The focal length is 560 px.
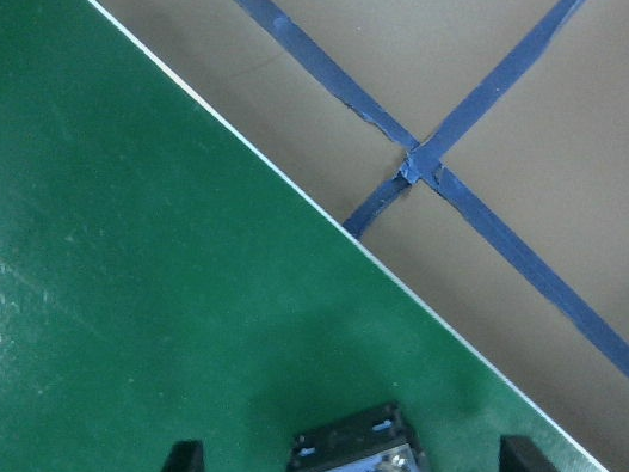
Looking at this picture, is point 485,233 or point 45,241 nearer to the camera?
point 45,241

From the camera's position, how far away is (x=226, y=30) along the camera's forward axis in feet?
0.734

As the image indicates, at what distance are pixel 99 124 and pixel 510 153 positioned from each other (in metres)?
0.158

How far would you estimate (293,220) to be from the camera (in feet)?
0.518

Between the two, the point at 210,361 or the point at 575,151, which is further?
the point at 575,151

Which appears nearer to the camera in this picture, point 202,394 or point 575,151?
point 202,394

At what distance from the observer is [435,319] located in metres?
0.160

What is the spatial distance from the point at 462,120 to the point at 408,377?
11.5cm

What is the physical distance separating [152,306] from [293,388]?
0.047 meters

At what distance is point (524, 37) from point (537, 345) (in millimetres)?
126

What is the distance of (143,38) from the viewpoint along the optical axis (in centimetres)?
22.3

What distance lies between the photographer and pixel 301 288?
0.523ft

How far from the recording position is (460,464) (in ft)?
0.536

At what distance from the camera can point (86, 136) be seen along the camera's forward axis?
155 millimetres

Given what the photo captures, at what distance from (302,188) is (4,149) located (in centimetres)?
10.9

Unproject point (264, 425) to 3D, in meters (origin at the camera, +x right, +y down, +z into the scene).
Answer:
(-0.015, 0.056, 0.161)

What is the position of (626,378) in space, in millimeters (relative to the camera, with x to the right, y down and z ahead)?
(131, 60, 233)

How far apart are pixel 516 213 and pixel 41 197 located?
0.176m

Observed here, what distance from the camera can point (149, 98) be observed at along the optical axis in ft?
0.509

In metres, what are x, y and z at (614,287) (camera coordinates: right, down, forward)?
(0.125, 0.021, 0.232)

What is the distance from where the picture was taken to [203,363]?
6.27 inches
